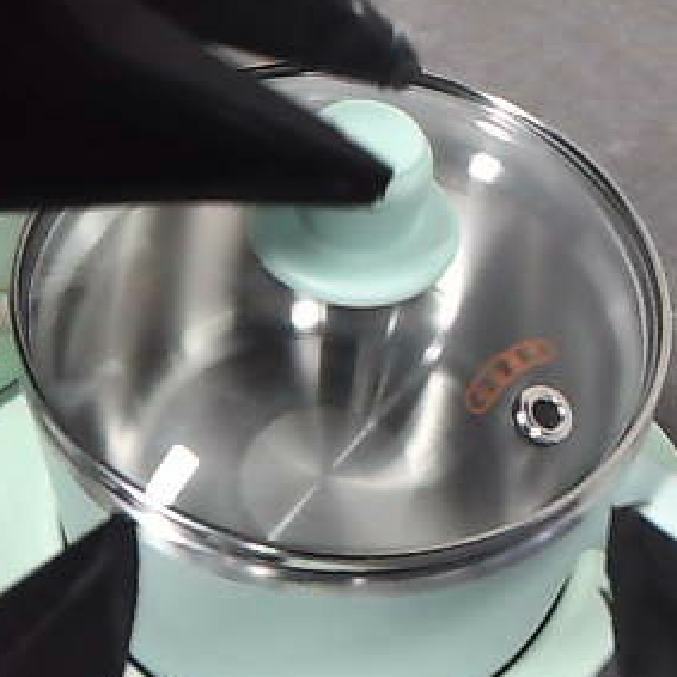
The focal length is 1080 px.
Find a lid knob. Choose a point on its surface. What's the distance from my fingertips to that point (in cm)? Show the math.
Where the fingertips would meet: pixel (379, 547), depth ≈ 12.3 cm
Lid knob: pixel (355, 257), depth ≈ 23.4 cm
Forward = object depth - fingertip depth = 23.4 - 12.3 = 11.1 cm
Right of the fingertips ≈ -0.4 cm
Down from the fingertips ≈ -3.6 cm
Total distance = √(forward² + right² + down²) = √(11.1² + (-0.4)² + (-3.6)²) = 11.7 cm
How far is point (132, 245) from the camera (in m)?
0.278
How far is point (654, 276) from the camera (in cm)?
26.3
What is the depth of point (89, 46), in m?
0.168
